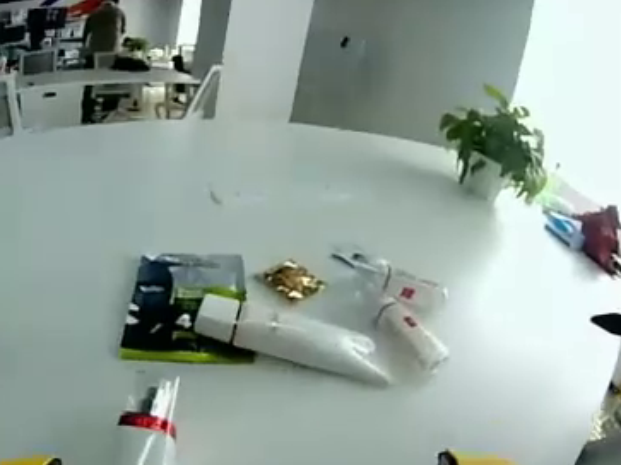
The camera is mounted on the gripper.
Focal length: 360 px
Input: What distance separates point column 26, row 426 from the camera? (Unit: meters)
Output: about 0.172 meters
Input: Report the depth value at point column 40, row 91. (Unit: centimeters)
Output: about 160.1 centimeters
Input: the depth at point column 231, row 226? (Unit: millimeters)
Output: about 496 millimeters
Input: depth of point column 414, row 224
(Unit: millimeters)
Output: about 677 millimeters
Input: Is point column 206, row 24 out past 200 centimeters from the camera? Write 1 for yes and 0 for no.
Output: 1
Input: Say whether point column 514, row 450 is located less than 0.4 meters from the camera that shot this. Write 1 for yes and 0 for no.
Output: 1
